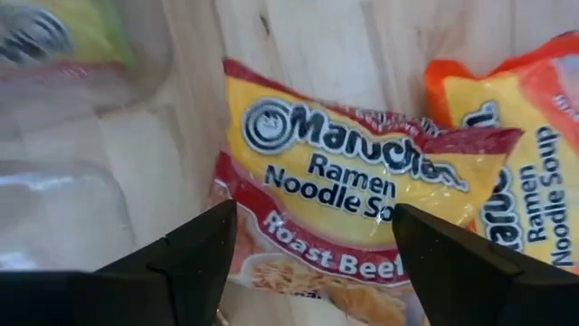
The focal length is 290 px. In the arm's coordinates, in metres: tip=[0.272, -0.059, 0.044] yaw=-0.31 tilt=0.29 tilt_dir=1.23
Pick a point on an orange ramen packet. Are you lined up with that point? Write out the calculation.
Orange ramen packet: at (516, 172)
Where the gripper would land: (316, 209)
Offset right in the picture ≈ 0.097 m
Offset up in the picture ≈ 0.013 m
Picture right, in the arm's axes = (cos(yaw), sin(yaw)) = (cos(-0.31), sin(-0.31)) = (0.952, -0.305)
Picture up, in the arm's axes = (-sin(yaw), cos(yaw)) = (0.305, 0.952)
Move = offset right · picture right + offset up · picture up = 0.097 · (0.952, -0.305) + 0.013 · (0.305, 0.952) = (0.096, -0.017) m
Target = tip + move = (0.272, -0.059) + (0.096, -0.017) = (0.368, -0.076) m
Length of the move = √(0.096² + (-0.017)²) = 0.097 m
Lined up (within 0.02 m)? 0.097 ≥ 0.02, so no
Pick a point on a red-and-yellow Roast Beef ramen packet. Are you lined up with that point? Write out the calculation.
Red-and-yellow Roast Beef ramen packet: at (344, 208)
Where the gripper would land: (316, 209)
Offset right in the picture ≈ 0.011 m
Offset up in the picture ≈ 0.000 m
Picture right, in the arm's axes = (cos(yaw), sin(yaw)) = (cos(-0.31), sin(-0.31)) = (0.952, -0.305)
Picture up, in the arm's axes = (-sin(yaw), cos(yaw)) = (0.305, 0.952)
Move = offset right · picture right + offset up · picture up = 0.011 · (0.952, -0.305) + 0.000 · (0.305, 0.952) = (0.010, -0.003) m
Target = tip + move = (0.272, -0.059) + (0.010, -0.003) = (0.282, -0.062) m
Length of the move = √(0.010² + (-0.003)²) = 0.010 m
Lined up (within 0.02 m)? 0.010 < 0.02, so yes
